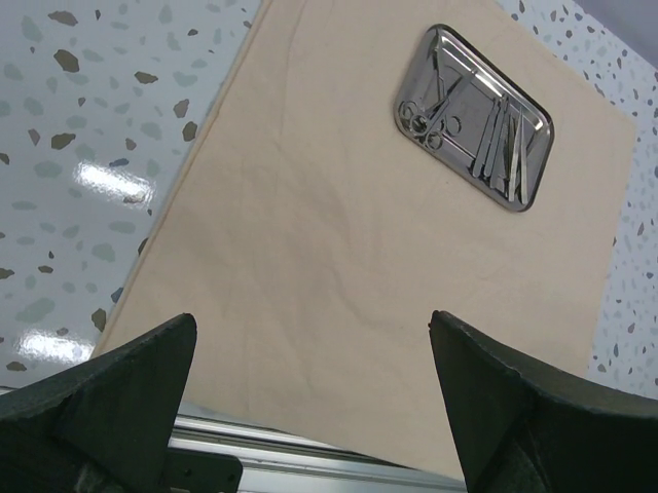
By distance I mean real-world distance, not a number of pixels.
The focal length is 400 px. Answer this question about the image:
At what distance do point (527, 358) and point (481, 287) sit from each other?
1.463ft

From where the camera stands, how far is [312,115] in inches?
17.07

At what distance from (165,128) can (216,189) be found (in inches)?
2.83

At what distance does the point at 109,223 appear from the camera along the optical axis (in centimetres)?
34.9

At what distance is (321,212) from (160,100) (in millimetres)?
188

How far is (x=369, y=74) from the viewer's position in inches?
18.35

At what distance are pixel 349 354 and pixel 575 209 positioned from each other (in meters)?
0.423

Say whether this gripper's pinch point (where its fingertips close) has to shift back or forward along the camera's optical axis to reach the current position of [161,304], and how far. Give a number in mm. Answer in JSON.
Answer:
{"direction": "forward", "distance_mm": 214}

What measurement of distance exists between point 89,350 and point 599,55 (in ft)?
2.678

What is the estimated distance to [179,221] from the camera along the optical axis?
0.373 m

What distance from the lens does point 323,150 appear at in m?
0.437

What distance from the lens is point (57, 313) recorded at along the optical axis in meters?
0.330

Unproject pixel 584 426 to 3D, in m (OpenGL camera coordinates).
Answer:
(0.038, -0.027, -0.060)

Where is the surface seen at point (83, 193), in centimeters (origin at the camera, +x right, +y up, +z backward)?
(-21.7, 4.9, -34.3)

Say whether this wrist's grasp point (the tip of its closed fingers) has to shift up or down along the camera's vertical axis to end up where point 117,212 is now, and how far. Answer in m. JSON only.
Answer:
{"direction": "up", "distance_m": 0.058}

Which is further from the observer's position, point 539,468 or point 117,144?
point 117,144

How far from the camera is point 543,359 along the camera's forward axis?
1.820ft

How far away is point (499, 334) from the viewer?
524mm

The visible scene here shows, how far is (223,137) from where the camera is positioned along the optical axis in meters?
0.394

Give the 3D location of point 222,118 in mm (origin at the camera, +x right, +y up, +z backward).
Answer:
(-112, 130, -394)

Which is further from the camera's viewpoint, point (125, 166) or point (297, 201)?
point (297, 201)

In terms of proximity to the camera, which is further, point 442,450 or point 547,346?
point 547,346

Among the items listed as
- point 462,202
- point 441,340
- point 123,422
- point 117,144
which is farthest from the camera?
point 462,202

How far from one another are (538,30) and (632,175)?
29.2 cm

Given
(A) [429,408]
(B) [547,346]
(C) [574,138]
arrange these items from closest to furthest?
(A) [429,408], (B) [547,346], (C) [574,138]

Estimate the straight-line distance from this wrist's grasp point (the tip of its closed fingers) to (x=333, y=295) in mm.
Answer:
285

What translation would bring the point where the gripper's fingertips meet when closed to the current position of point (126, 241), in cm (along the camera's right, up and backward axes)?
(-17.7, 3.1, -20.6)
